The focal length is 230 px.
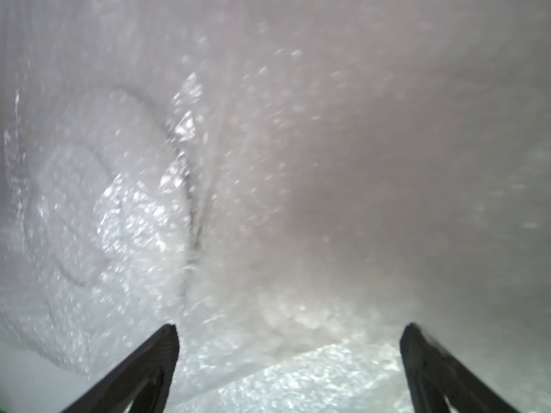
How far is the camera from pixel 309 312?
0.139 meters

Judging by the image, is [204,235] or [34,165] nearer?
[204,235]

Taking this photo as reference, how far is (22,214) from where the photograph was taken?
0.836 feet

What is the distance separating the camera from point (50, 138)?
0.222 m

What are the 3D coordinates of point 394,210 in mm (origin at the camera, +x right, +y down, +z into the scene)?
(61, 2, 115)

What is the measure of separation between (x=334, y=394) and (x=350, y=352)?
2.9cm

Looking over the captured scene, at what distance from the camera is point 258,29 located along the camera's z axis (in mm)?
133

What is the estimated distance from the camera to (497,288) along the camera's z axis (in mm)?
101

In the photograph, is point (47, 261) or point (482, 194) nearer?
point (482, 194)

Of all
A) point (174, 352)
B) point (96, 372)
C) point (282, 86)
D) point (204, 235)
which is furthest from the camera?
point (96, 372)

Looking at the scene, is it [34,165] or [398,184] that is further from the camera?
[34,165]

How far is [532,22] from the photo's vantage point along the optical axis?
0.088 meters

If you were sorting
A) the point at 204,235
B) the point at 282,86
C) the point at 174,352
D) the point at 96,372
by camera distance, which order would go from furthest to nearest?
the point at 96,372 → the point at 204,235 → the point at 282,86 → the point at 174,352

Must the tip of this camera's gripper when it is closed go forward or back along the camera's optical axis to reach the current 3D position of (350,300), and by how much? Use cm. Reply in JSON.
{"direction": "forward", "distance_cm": 3.3}

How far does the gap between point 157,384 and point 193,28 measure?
0.177 m

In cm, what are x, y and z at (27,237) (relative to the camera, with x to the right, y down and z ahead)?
(-25.5, 3.0, 25.6)

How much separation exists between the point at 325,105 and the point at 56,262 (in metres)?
0.283

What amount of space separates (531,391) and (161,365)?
0.526 feet

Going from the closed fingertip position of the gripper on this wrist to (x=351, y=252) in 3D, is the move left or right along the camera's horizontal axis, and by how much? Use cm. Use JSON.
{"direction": "right", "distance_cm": 3.5}

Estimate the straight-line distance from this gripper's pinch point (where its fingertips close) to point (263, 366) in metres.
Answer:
0.080

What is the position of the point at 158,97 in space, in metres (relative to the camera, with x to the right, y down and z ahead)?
(-0.081, -0.071, 0.167)

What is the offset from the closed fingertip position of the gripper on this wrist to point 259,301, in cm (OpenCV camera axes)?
(-1.7, 0.8, 5.7)

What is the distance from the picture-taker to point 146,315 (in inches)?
7.72

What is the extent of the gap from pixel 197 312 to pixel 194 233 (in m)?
0.055

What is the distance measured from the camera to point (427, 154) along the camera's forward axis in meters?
0.107

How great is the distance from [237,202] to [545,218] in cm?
15.1

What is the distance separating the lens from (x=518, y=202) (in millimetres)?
95
